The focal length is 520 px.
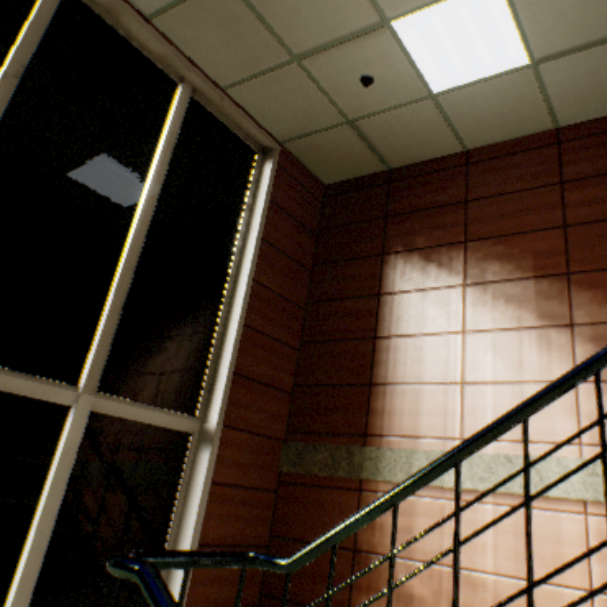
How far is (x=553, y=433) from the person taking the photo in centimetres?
431

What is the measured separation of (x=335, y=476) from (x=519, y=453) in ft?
6.01

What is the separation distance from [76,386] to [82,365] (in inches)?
6.6

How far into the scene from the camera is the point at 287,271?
6193mm

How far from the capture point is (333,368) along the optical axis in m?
5.87

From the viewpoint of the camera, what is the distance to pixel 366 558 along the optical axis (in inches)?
194

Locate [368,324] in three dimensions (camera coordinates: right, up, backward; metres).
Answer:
(0.74, -0.20, -5.80)

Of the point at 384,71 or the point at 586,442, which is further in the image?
the point at 384,71

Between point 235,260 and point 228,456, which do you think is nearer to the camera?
point 228,456

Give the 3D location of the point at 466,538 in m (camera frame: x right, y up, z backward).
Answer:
(0.62, -0.87, -2.01)

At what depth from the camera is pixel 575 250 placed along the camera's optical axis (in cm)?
468

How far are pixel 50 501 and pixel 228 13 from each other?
4.15m

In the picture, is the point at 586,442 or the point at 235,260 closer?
the point at 586,442

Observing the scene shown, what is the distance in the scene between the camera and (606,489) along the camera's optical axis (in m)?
1.79

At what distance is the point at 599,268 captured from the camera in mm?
4491

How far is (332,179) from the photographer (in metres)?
6.81

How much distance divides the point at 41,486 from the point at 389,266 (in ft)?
12.3

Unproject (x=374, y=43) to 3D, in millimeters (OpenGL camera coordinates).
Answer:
(663, 2401, -4568)

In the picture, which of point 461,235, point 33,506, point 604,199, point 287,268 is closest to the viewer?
point 33,506

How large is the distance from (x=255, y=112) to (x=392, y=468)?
13.1 ft

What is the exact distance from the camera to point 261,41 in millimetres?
4792

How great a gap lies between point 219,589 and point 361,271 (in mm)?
3394

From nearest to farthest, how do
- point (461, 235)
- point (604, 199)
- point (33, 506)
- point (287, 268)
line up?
point (33, 506) < point (604, 199) < point (461, 235) < point (287, 268)
